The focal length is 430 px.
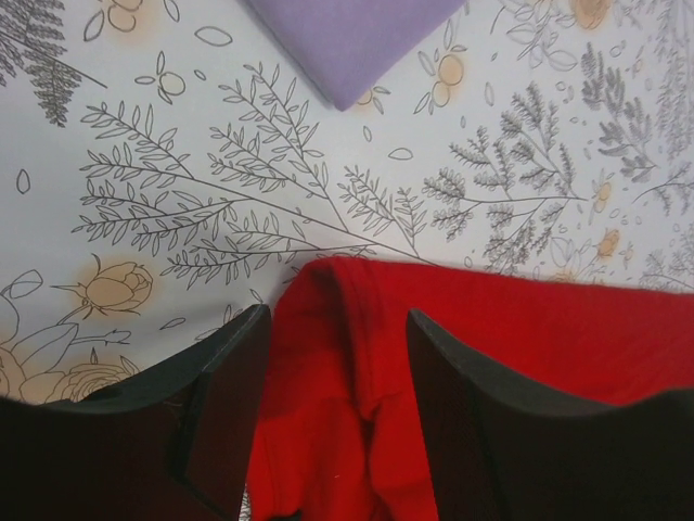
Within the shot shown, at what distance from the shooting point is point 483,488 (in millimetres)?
68

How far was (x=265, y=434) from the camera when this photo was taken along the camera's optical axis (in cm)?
17.0

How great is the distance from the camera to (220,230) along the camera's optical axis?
0.474 feet

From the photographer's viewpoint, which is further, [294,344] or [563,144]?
[563,144]

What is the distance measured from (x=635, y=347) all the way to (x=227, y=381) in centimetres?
32.3

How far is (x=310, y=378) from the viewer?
16.5 centimetres

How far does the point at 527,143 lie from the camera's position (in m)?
0.202

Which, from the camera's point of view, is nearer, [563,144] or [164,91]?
[164,91]

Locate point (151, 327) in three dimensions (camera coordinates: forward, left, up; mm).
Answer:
(143, 63, -21)

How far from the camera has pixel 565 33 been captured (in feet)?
0.628

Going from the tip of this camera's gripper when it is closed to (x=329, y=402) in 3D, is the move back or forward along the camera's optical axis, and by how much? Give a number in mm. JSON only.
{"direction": "forward", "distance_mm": 29}

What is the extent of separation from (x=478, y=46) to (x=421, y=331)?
0.124 m

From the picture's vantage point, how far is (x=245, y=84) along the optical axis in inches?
5.25

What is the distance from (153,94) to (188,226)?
0.133ft

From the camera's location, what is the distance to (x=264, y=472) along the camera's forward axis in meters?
0.176

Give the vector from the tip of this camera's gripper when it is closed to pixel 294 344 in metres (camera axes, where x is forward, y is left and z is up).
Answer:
(0.014, 0.016, -0.013)

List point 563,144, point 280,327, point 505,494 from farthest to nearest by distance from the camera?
point 563,144 > point 280,327 > point 505,494

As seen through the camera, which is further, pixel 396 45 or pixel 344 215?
pixel 344 215

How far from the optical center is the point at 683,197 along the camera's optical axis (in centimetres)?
29.3

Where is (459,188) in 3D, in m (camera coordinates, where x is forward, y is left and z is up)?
(0.190, -0.054, 0.034)

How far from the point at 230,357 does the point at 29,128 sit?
8.2 cm

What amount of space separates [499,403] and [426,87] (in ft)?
0.442

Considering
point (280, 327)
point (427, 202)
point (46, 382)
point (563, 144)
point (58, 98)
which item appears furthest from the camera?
point (563, 144)

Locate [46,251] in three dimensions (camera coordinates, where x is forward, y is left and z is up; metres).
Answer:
(0.122, 0.085, 0.004)

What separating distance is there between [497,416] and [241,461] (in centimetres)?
7.5

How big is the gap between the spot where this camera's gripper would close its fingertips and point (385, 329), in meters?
0.033

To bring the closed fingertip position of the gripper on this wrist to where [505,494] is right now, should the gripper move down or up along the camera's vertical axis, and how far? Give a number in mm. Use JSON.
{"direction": "down", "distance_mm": 16}
